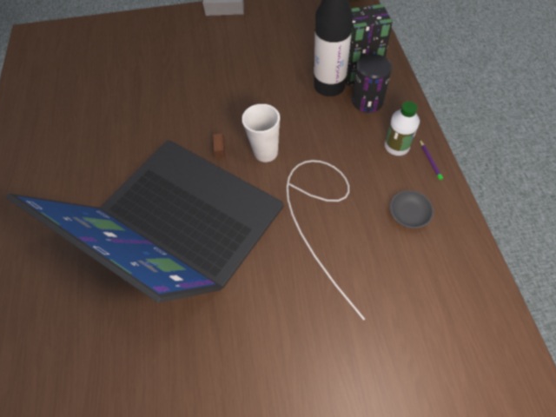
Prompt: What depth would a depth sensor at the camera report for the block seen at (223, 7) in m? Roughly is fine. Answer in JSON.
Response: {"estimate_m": 1.07}

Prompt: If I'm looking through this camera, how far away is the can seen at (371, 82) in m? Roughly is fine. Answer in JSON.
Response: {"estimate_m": 0.81}

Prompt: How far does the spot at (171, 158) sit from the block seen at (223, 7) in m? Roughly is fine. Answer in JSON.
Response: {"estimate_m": 0.50}

